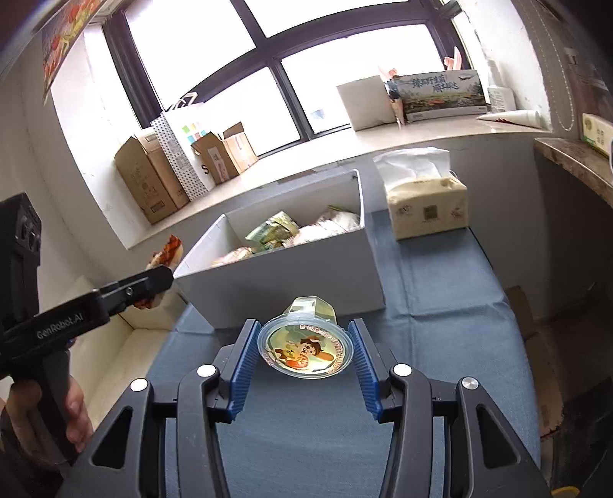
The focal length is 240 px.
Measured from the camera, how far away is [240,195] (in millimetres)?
542

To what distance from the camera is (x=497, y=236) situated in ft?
1.41

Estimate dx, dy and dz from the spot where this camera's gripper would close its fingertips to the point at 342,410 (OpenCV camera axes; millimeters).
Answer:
(39, 110, 73)

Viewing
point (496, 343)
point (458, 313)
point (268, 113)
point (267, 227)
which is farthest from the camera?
point (268, 113)

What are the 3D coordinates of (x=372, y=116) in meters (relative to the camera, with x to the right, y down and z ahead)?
(0.235, -0.498, 0.653)

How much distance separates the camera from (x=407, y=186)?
1.112ft

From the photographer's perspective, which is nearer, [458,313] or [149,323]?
[458,313]

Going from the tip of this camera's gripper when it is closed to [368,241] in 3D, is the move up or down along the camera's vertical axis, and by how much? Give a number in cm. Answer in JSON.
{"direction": "up", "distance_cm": 6.0}

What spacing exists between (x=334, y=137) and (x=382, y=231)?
51.6cm

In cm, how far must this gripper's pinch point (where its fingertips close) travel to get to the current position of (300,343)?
1.8

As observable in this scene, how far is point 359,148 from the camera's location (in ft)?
1.54

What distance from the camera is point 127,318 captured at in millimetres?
1056

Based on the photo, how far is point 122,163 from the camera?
2.411 feet

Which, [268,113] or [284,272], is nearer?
[284,272]

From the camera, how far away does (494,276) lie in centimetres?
23.5

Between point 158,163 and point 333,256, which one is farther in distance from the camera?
point 158,163

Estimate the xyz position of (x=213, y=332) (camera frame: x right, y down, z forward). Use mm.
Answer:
(-154, 116, 377)

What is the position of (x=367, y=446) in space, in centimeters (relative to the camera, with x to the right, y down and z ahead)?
(6.0, 16.4, 16.2)

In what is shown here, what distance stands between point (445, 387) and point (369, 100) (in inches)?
32.38

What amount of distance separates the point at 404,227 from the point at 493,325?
21.4cm

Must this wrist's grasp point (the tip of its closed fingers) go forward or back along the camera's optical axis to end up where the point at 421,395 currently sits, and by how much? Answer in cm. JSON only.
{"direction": "back", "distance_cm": 7.0}

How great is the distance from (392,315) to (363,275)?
68mm

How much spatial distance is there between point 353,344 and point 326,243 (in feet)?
0.48

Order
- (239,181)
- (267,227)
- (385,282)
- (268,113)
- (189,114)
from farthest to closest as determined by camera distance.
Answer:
(268,113) → (189,114) → (239,181) → (267,227) → (385,282)

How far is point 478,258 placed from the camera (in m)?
0.27

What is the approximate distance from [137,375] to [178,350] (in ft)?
2.22

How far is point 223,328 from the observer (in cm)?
37.5
